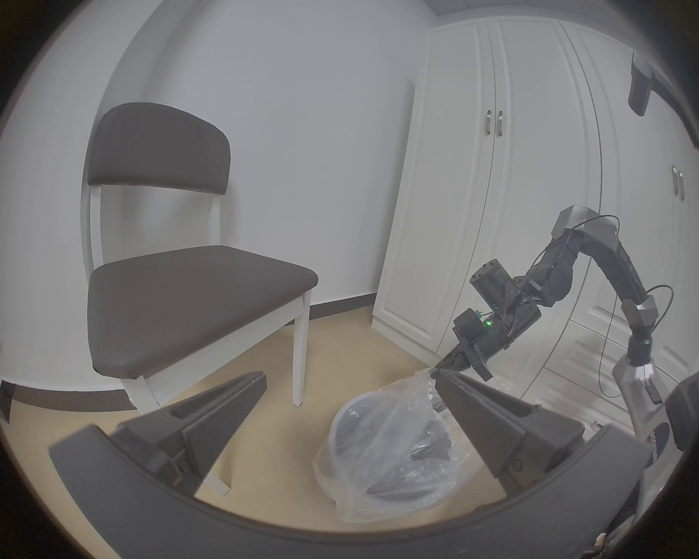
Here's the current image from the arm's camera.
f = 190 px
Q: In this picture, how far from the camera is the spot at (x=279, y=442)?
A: Approximately 38.7 cm.
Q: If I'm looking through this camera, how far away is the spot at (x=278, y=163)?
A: Close to 63.3 cm.
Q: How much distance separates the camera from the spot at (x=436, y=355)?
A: 75.3 cm.
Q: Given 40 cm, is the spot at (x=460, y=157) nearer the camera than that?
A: No
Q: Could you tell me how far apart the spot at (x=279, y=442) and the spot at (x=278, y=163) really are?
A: They're about 92.4 cm apart.
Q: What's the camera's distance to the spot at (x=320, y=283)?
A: 98.1 cm, roughly.
